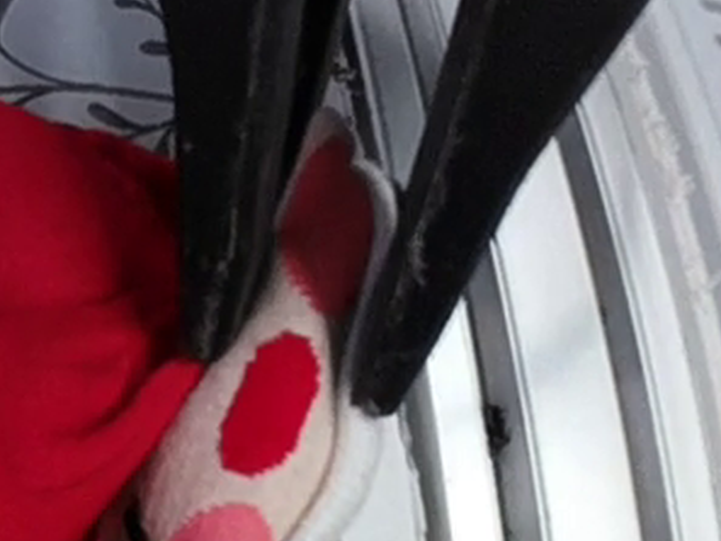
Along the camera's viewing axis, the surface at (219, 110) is 3 in out.
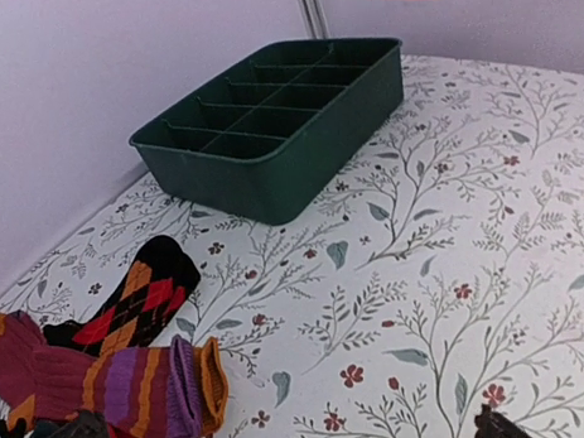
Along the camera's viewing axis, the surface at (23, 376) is 13 in out.
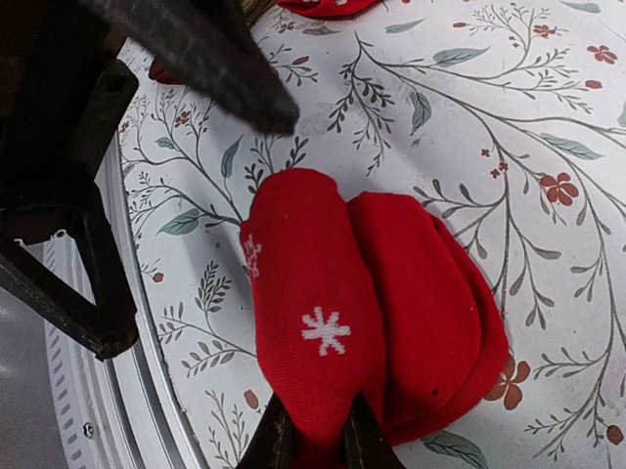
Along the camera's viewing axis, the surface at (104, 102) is 4 in out.
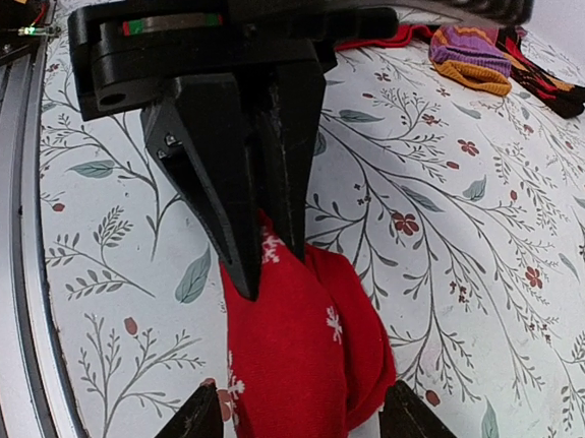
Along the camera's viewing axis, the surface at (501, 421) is 5 in out.
